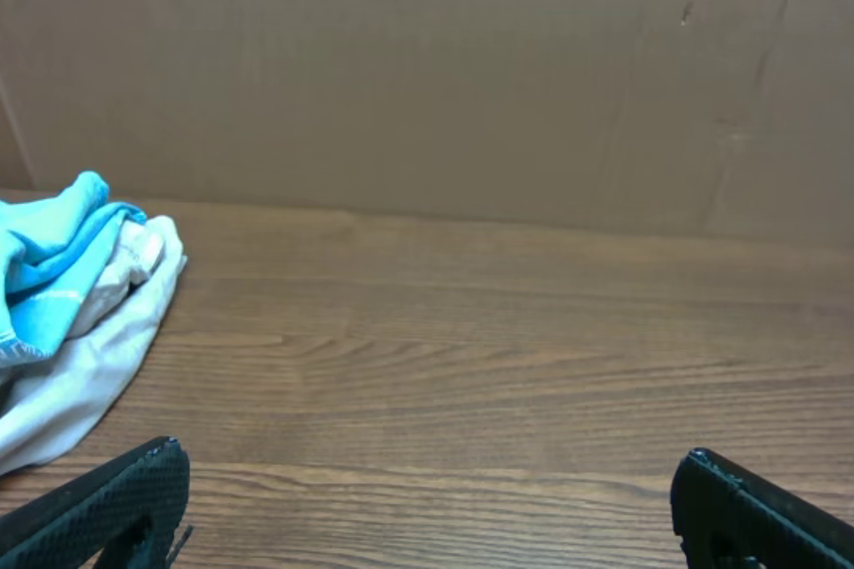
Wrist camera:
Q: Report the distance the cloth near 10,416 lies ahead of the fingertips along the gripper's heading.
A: 12.9 centimetres
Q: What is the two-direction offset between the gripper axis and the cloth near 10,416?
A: 21.2 centimetres to the left and 9.9 centimetres down
